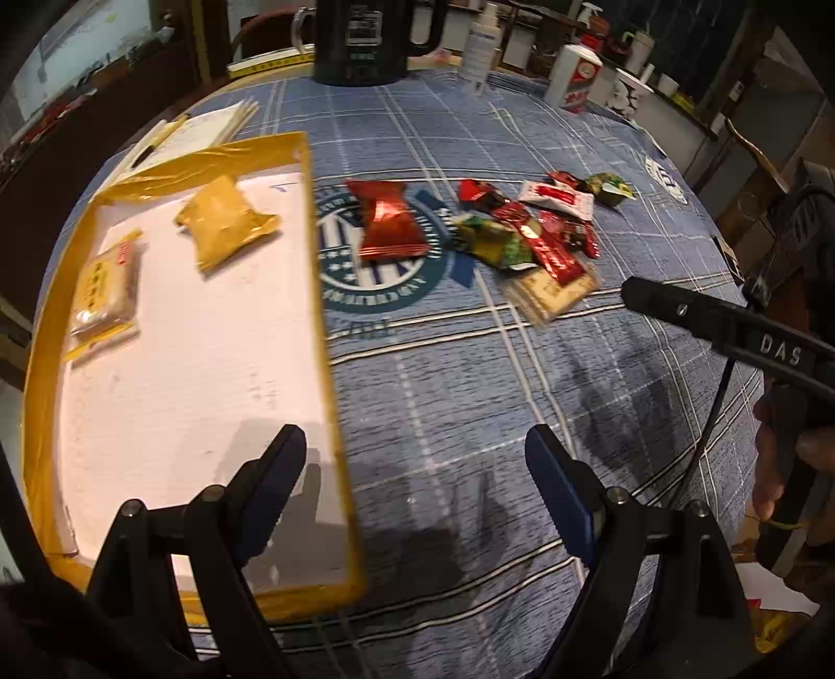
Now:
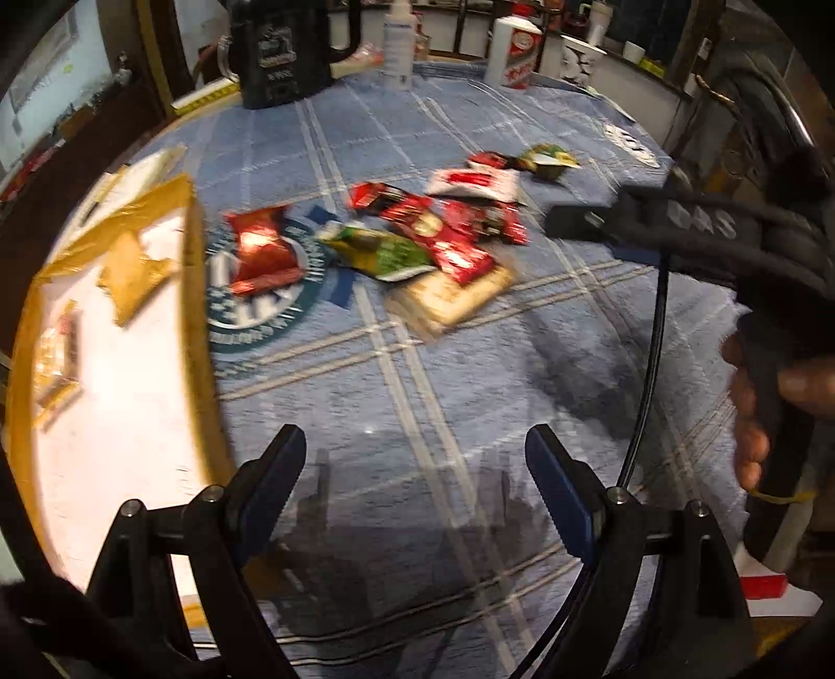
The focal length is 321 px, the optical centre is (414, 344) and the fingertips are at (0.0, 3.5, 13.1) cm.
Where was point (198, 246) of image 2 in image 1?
[310, 205]
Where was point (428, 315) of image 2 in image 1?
[540, 304]
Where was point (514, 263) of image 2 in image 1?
[594, 272]
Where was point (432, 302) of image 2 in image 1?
[541, 293]
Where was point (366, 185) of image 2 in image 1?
[469, 181]
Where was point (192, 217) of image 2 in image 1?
[307, 174]
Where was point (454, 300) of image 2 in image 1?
[556, 294]
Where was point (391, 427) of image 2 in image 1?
[514, 393]
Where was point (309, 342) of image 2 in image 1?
[437, 312]
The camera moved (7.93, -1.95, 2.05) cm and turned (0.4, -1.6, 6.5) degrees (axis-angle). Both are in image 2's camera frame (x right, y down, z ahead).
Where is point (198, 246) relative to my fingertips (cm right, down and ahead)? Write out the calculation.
Match in image 1: (310, 205)
Lens distortion: too large to triangulate
Estimated depth ≈ 18.8 cm
Right of the camera ≈ -15.8 cm
Down from the camera ≈ -7.1 cm
From the fingertips = (right, down, depth) − fingertips = (-15.8, -7.1, 18.8) − (0.0, 3.5, 13.1) = (-15.8, -10.6, 5.7) cm
Between the fingers? no
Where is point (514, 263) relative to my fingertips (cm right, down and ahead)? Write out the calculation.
Match in image 1: (594, 272)
Lens distortion: too large to triangulate
Estimated depth ≈ 21.9 cm
Right of the camera ≈ 7.2 cm
Down from the camera ≈ -5.8 cm
From the fingertips = (right, down, depth) − fingertips = (7.2, -5.8, 21.9) − (0.0, 3.5, 13.1) = (7.2, -9.3, 8.8) cm
Between the fingers? no
